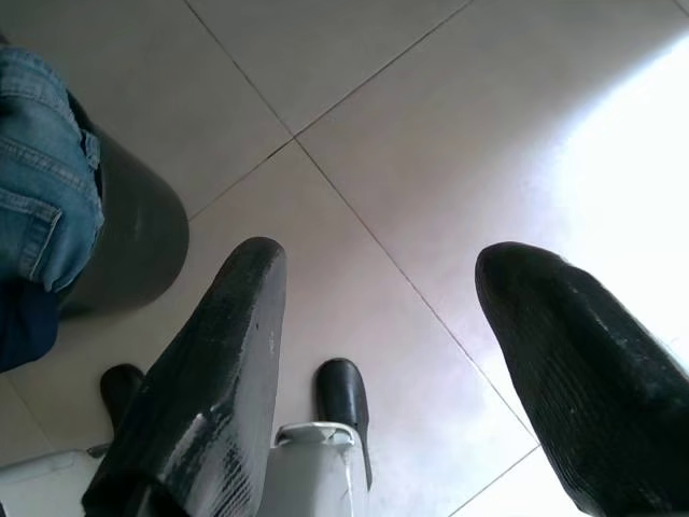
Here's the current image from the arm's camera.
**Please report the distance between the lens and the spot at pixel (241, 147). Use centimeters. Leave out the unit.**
67.4

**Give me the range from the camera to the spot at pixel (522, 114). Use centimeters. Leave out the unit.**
65.1

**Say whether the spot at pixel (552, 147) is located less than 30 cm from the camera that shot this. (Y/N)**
N

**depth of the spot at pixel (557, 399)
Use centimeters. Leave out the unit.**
6.9

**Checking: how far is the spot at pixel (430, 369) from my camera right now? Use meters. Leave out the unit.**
0.624

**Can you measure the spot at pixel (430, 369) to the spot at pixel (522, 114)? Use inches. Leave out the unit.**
16.0

